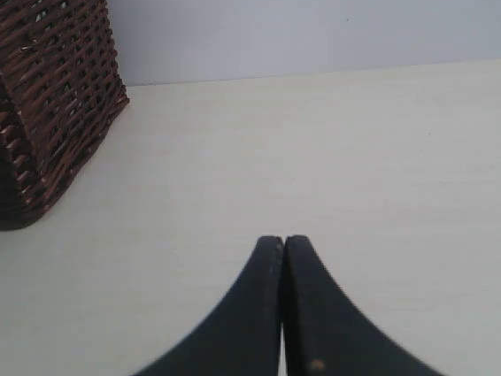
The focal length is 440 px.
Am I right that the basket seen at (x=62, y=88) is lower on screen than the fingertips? no
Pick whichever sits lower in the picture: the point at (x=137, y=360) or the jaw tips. the point at (x=137, y=360)
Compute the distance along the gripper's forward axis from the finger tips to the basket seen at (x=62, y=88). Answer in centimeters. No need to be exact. roughly 35 centimeters
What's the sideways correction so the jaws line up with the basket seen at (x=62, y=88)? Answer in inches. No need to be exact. left: 9 inches
